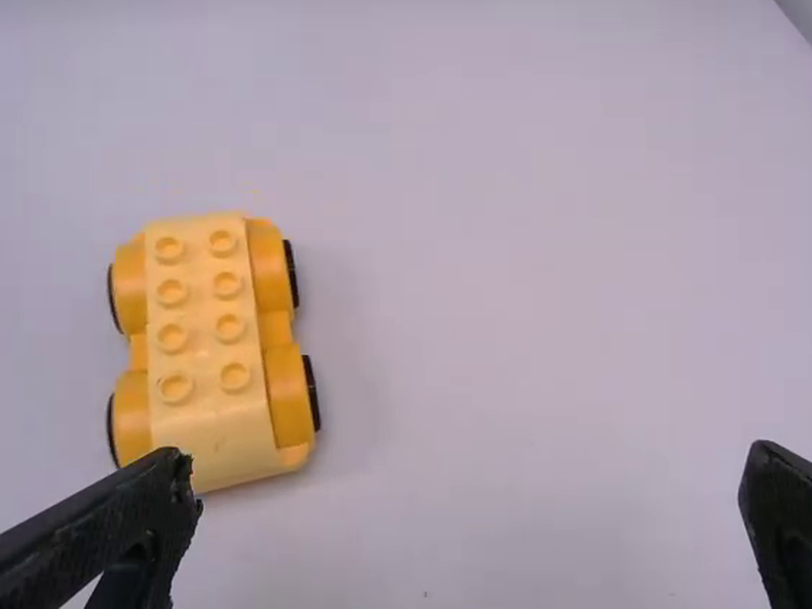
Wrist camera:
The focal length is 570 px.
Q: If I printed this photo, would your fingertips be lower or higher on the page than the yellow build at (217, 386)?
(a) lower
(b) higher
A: (a)
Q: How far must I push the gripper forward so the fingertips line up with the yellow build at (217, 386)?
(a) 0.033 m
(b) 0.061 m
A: (b)
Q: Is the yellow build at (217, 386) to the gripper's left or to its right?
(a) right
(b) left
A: (b)
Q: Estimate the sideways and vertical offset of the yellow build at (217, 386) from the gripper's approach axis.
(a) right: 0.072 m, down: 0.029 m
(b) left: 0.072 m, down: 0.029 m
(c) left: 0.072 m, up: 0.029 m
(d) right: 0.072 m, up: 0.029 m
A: (b)
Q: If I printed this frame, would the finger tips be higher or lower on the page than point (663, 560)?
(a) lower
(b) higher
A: (b)
